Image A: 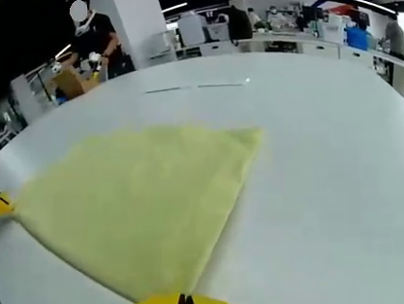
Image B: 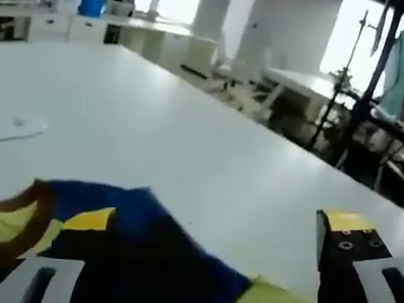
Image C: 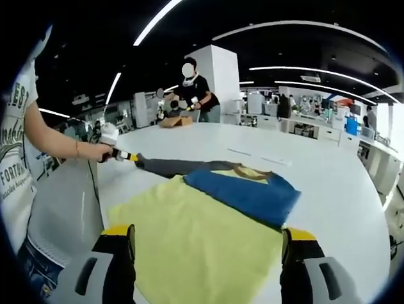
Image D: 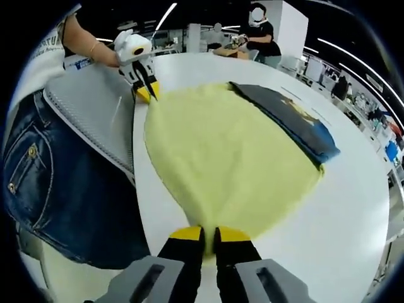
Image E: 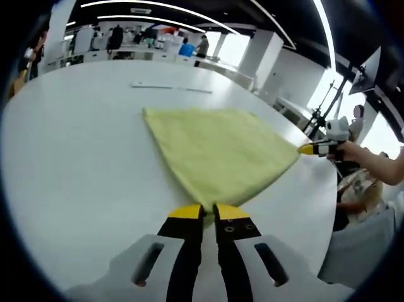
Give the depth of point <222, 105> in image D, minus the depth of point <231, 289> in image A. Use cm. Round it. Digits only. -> 15
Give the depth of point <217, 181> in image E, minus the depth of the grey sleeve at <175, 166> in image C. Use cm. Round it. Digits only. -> -35
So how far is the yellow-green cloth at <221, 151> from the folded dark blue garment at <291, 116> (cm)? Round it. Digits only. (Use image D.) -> 22
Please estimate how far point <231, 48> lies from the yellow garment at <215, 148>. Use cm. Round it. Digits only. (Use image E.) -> 602
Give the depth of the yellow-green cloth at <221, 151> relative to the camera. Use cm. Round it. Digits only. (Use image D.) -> 18
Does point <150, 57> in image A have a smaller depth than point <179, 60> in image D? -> Nope.
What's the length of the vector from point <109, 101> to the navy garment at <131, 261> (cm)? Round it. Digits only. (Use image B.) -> 33
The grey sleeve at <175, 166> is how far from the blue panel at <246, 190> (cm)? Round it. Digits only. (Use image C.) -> 28
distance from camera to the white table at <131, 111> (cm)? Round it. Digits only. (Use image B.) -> 41
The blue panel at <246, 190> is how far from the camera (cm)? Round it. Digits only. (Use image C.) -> 32
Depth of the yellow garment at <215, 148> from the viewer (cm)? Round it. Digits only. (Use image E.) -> 21
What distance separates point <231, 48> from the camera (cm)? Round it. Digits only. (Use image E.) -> 441
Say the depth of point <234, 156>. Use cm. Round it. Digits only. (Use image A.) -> 22
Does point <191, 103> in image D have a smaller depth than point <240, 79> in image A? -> Yep.
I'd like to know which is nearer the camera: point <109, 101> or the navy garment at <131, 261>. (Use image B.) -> navy garment at <131, 261>
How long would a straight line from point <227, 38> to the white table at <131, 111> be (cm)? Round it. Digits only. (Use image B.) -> 403
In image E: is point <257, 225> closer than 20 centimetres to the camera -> Yep.
